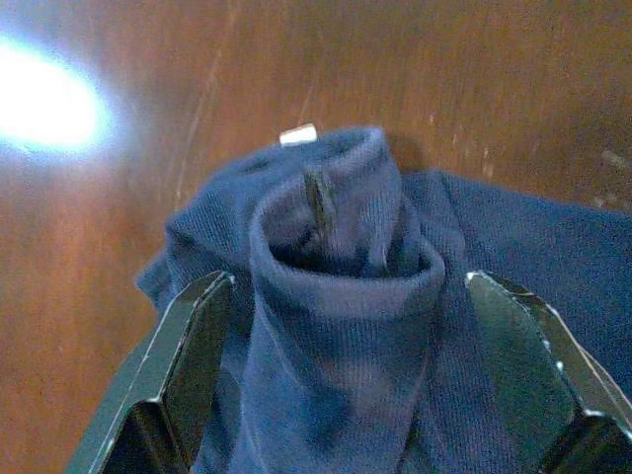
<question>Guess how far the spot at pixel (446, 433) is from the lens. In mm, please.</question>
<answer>119</answer>
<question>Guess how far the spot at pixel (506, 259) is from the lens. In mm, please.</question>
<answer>129</answer>
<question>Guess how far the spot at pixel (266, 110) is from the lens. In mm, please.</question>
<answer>204</answer>
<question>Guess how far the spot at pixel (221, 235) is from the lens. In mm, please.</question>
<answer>133</answer>
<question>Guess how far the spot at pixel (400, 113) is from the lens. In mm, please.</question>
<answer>174</answer>
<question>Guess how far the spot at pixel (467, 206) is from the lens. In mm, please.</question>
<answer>139</answer>
